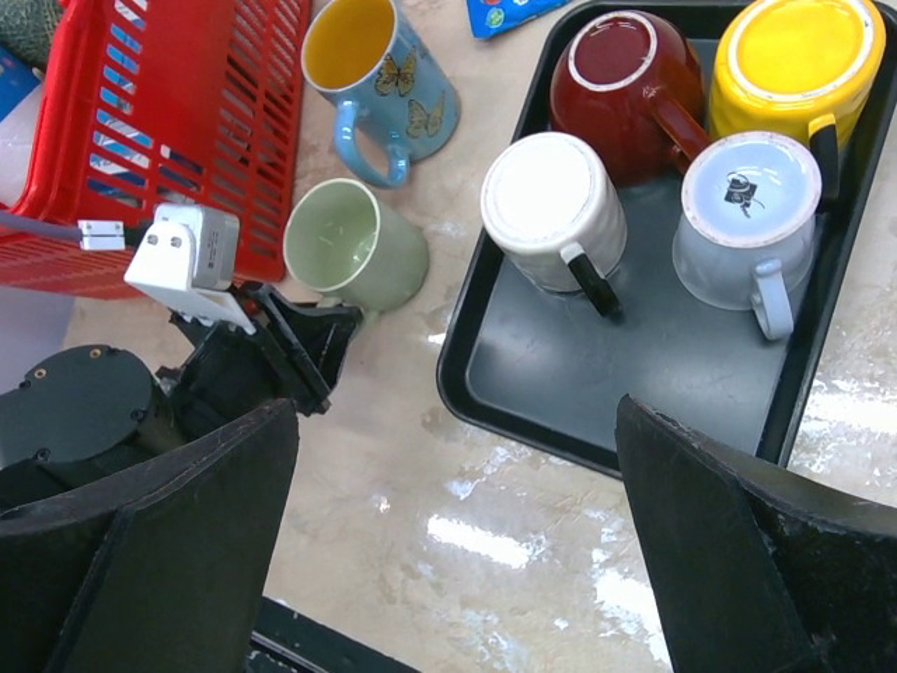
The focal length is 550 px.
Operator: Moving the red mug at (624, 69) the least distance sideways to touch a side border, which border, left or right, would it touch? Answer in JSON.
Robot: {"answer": "right"}
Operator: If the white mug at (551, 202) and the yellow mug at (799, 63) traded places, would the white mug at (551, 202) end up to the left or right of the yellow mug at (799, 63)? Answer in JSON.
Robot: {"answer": "right"}
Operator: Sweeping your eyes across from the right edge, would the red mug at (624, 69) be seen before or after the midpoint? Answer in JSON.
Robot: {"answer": "before"}
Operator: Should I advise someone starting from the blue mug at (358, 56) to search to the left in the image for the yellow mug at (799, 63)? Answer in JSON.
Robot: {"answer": "no"}
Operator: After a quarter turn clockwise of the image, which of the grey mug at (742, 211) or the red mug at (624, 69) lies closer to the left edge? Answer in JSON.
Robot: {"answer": "the grey mug"}
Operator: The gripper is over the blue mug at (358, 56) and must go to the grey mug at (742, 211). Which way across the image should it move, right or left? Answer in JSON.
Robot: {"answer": "right"}
